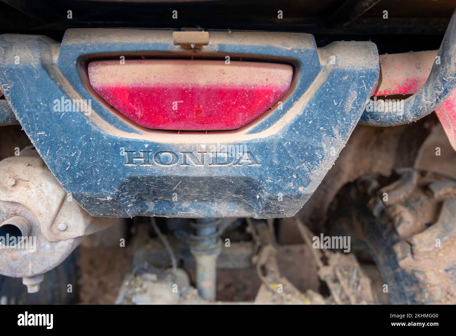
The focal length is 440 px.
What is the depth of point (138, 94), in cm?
38.9
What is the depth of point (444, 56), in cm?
37.9
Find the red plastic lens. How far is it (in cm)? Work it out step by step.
Position in the image: (189, 91)
Edge pixels: (92, 86), (284, 92)
Apparent size = sqrt((284 - 92)^2 + (92 - 86)^2) = 192 px
Physical size: about 17.0 cm
Distance = focal length * physical size / apparent size = 440 * 17.0 / 192 = 39.0 cm
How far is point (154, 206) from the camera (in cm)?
43.3
